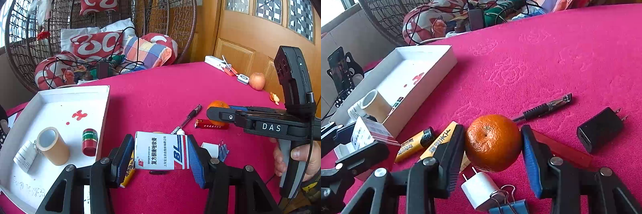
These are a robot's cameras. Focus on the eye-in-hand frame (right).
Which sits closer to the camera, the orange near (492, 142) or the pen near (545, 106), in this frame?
It looks like the orange is nearer.
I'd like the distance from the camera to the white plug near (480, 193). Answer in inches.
Maybe 4.9 inches.
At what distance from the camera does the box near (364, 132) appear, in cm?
12.0 centimeters.
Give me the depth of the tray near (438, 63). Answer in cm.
29.9 centimeters.
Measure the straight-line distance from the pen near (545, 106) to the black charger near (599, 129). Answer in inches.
Estimated: 2.8 inches.
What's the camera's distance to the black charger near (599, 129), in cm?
Around 13.5 centimeters.
